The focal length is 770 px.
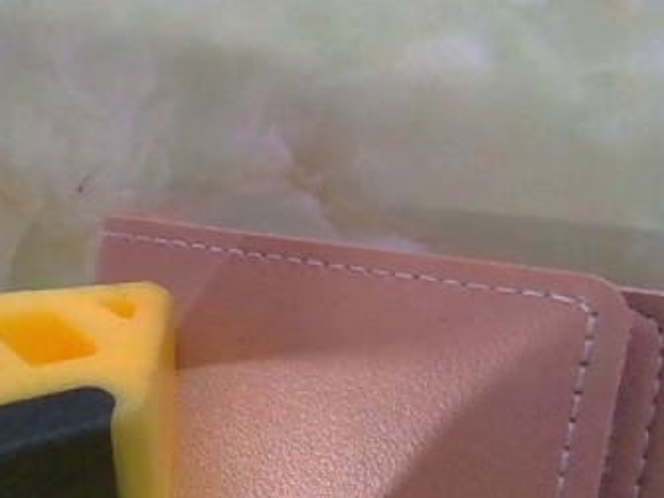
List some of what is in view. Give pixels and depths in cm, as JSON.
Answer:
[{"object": "closed card holder", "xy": [439, 437], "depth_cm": 9.3}]

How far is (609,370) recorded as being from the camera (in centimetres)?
8.8

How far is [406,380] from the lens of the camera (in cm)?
9.5

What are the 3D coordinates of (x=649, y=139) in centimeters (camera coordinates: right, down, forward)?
(3.7, -1.3, 9.7)

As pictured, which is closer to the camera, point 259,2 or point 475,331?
point 475,331

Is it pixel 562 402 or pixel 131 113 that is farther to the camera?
pixel 131 113

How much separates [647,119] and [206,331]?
0.061 metres

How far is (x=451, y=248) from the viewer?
10.4 centimetres

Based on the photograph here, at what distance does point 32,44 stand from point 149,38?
0.027 metres

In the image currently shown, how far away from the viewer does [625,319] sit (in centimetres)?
8.8

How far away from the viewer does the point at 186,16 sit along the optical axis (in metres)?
0.126

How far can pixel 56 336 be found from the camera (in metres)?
0.079

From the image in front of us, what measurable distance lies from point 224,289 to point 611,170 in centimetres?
5.1

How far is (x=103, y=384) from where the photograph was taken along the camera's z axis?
0.069 metres

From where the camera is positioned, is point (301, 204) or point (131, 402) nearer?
point (131, 402)

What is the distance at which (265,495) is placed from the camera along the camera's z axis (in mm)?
100

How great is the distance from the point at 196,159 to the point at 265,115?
0.013 meters

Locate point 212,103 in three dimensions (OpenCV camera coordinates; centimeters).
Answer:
(-1.9, -2.3, 12.2)
